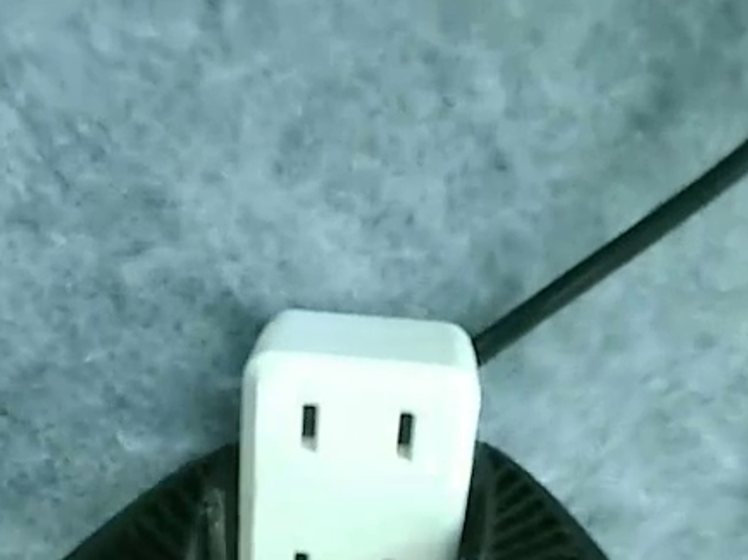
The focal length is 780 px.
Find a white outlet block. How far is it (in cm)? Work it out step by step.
Location: (357, 488)
Opposite edges: (240, 491), (465, 509)
Size in pixels = √((465 − 240)² + (509 − 491)²) = 226 px
Real size ≈ 3.0 cm
Distance from the camera = focal length × real size / size in pixels = 780 × 3.0 / 226 = 10.4 cm
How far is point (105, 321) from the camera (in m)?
0.112
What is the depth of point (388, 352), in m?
0.099
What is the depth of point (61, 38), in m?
0.100
